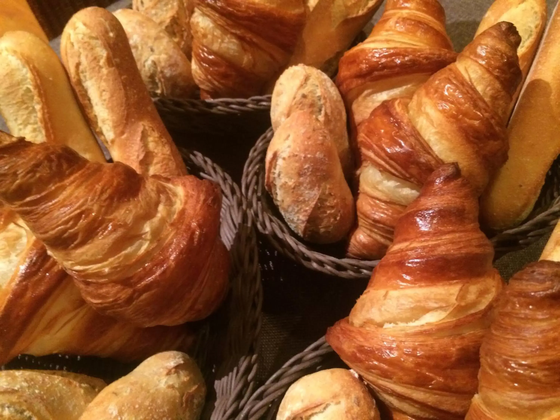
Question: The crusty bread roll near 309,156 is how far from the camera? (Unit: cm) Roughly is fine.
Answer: 33

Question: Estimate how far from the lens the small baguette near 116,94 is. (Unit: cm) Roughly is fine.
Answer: 35

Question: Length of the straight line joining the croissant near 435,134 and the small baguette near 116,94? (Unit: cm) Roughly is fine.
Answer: 18

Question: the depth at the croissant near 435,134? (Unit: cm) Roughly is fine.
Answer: 32

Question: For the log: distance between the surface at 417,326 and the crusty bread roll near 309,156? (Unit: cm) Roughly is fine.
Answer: 11

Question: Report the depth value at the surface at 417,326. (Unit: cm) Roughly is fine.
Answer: 28

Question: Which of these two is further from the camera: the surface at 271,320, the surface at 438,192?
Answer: surface at 271,320

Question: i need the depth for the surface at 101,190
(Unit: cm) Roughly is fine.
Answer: 29

